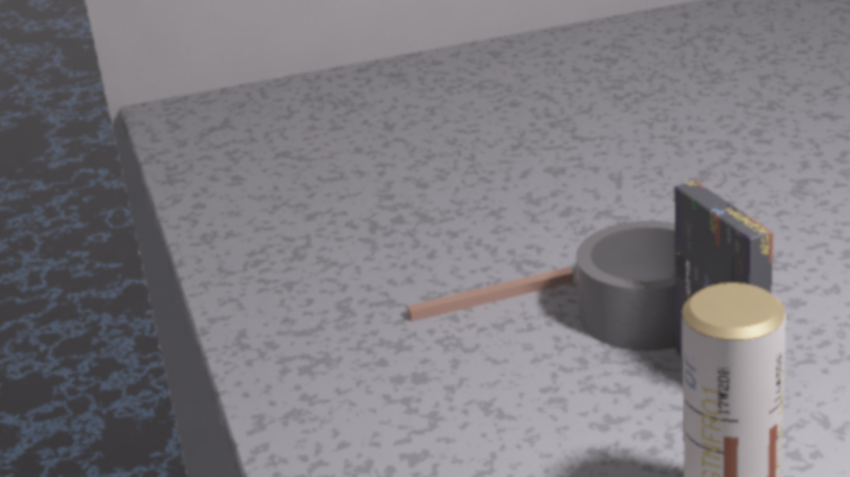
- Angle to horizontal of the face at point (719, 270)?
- 90 degrees
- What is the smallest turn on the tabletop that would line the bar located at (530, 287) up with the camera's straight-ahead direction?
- 76 degrees
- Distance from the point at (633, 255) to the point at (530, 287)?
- 8 cm
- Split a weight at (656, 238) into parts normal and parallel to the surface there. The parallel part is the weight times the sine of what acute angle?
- 90 degrees
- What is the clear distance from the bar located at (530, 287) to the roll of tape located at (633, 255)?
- 2 cm
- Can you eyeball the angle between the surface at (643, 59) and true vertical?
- 90 degrees
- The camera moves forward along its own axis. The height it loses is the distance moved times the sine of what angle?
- 28 degrees
